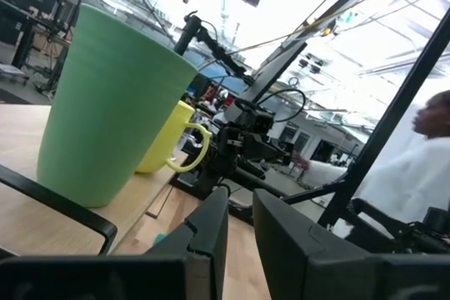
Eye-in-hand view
Give the along-axis distance from the fingertip plane to the yellow mug. [millimeters] Number only.
209
Sideways, where's the green cup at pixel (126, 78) compared to the fingertips, in millimeters?
63 to the left
Find: distance between gripper tips and the handle. [millimeters] Number only.
244
how far left or right do the fingers have to go to be in line with the yellow mug
[millimeters]
82 to the left
Would the jaws have to travel up or down in the wrist-cam image to be aimed directly at the green cup?
up
how far in front of the tool tip is the green cup, along the approach
[millimeters] Number only.
67
